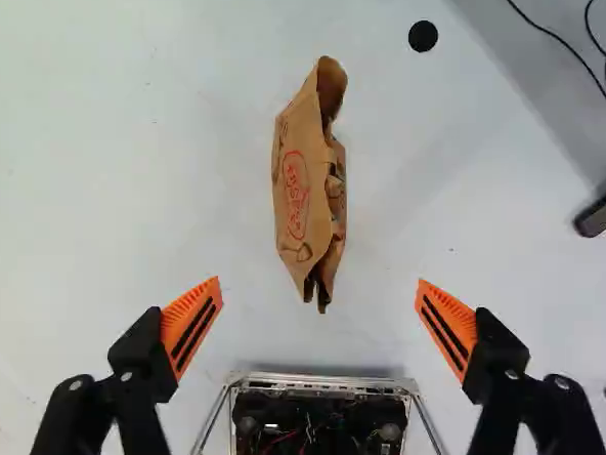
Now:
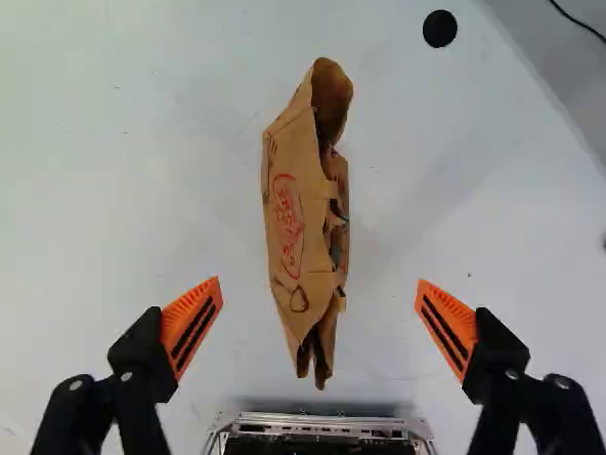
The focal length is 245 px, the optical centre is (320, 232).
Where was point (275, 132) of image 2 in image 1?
[286, 116]
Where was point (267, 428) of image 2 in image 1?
[273, 385]
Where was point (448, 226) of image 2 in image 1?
[433, 206]
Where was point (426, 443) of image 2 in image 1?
[415, 398]
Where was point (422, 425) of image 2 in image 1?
[411, 383]
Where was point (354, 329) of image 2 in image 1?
[351, 298]
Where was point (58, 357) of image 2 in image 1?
[86, 324]
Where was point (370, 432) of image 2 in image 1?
[364, 389]
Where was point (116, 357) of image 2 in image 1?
on the gripper
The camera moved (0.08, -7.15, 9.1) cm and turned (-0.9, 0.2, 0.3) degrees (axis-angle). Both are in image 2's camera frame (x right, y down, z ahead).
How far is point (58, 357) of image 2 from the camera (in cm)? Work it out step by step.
Match in image 1: (86, 324)
Lens distortion: too large to triangulate
Depth ~ 66.1 cm
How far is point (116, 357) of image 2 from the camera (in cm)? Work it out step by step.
Match in image 1: it moves with the camera, so can't triangulate
Depth ~ 11.2 cm
